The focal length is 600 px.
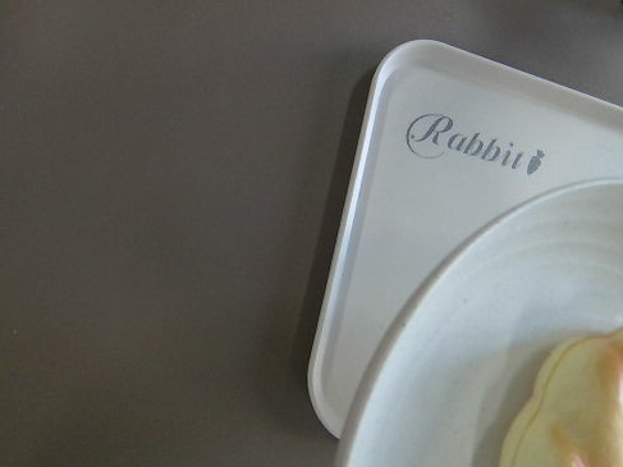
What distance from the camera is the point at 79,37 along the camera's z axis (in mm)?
295

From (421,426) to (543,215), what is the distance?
76 mm

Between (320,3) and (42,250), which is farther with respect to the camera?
(320,3)

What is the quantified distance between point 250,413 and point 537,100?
0.25m

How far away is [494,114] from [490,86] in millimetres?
17

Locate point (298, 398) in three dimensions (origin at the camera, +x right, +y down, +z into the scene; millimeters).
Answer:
(-7, 84, 303)

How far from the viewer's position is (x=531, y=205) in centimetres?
18.7

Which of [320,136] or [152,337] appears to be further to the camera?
[320,136]

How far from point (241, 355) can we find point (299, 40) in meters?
0.17

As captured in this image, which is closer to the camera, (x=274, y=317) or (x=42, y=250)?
(x=42, y=250)

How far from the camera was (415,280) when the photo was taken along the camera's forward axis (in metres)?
0.33

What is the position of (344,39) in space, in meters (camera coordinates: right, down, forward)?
(0.019, -0.109, 0.337)

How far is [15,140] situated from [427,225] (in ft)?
0.71

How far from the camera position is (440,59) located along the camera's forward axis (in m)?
0.35

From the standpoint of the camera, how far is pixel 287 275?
0.31m

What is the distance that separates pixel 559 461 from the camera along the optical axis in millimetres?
174

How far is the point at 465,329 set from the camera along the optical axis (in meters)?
0.19

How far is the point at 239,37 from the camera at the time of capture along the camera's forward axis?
32.0cm

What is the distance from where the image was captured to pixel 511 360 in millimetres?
198

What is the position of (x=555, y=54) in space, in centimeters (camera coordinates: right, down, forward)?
(15.1, -11.1, 37.6)

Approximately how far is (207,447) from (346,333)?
89 mm

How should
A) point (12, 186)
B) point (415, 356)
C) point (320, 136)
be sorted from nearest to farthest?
point (415, 356) → point (12, 186) → point (320, 136)

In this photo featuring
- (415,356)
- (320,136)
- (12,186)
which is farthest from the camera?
(320,136)
